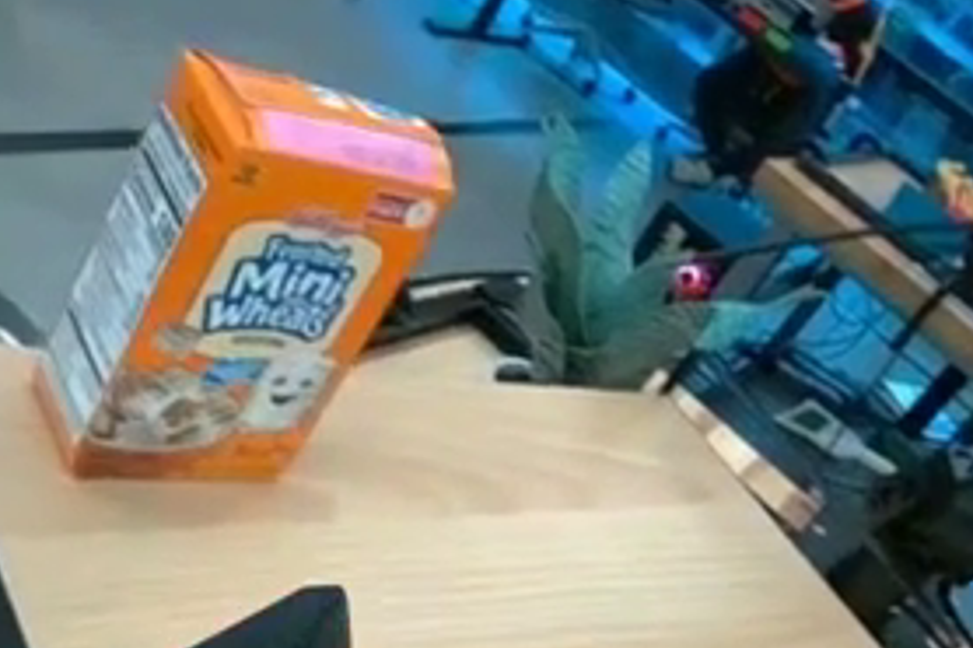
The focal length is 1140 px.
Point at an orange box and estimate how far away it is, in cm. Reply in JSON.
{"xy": [288, 187], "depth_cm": 28.8}
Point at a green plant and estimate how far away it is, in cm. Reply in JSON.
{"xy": [607, 320], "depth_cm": 65.1}
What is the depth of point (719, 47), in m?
4.081
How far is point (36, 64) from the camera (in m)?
2.653
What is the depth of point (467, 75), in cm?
433.3
